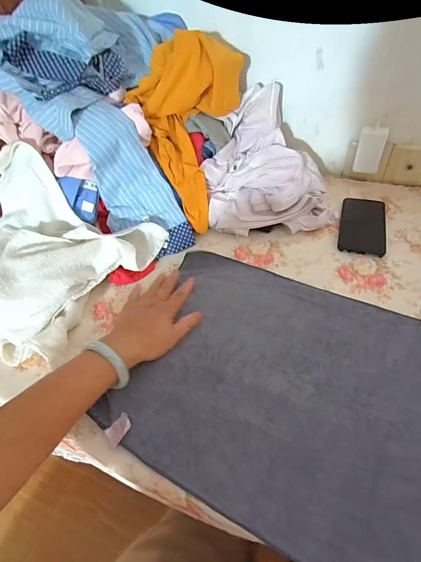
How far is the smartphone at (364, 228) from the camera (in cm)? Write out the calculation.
Edges: (361, 199), (361, 254)
Actual size across the line of sight ≈ 10.5 cm
Apparent size = 254 − 199 = 55 px
Focal length ≈ 310 px
Depth = focal length × actual size ÷ apparent size = 310 × 10.5 ÷ 55 = 59.2 cm
